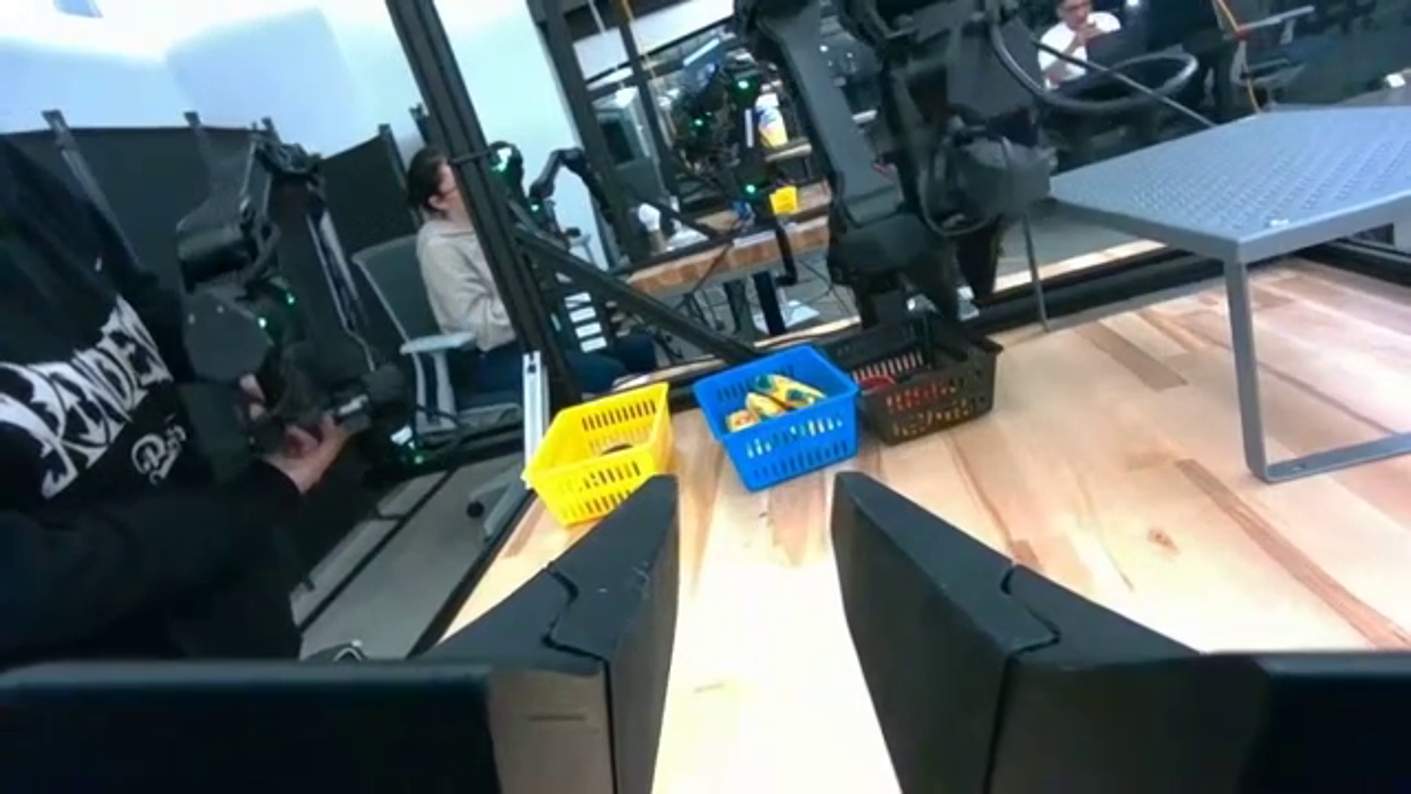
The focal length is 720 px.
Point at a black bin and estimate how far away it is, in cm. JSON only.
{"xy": [913, 345], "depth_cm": 68.3}
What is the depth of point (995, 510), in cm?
43.8
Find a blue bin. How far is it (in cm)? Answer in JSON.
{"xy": [796, 442], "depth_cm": 54.0}
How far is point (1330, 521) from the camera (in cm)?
34.3
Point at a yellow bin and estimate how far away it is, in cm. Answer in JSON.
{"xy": [585, 477], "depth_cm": 57.0}
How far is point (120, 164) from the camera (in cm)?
238.3
